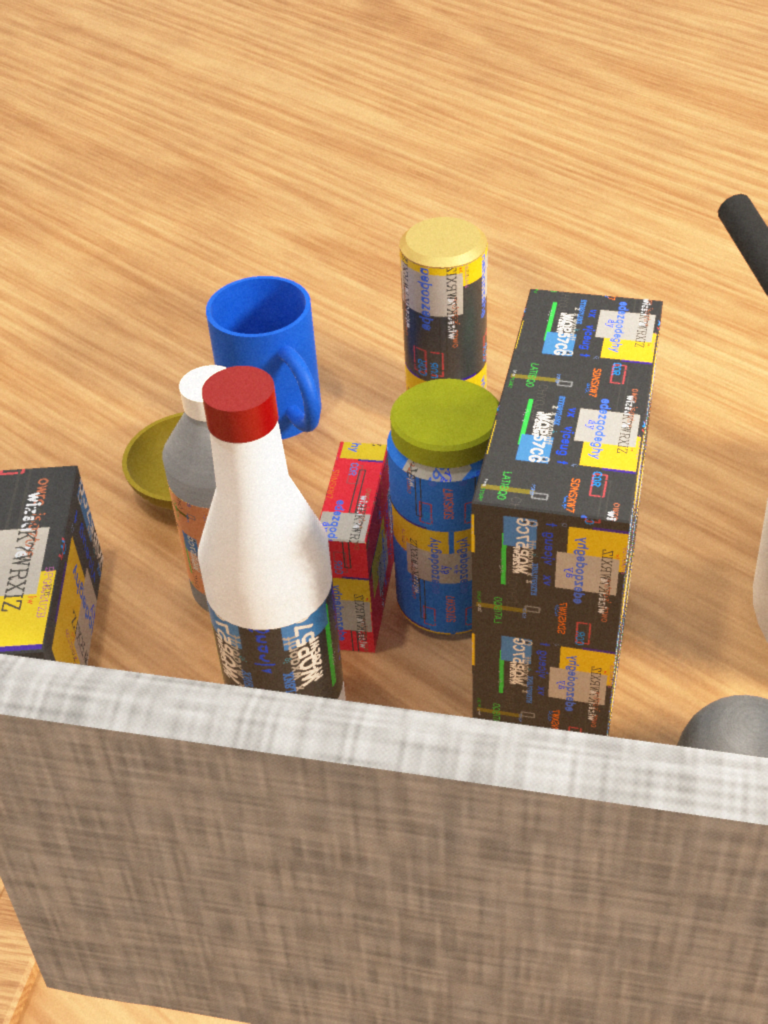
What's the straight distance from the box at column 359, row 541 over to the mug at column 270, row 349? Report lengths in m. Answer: 0.195 meters.
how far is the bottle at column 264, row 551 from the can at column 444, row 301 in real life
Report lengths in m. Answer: 0.276 meters.
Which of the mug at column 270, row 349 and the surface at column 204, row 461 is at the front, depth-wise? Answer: The surface at column 204, row 461.
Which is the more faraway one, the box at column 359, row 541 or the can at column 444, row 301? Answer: The can.
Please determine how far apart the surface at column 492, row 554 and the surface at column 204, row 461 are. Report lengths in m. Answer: 0.200 meters.
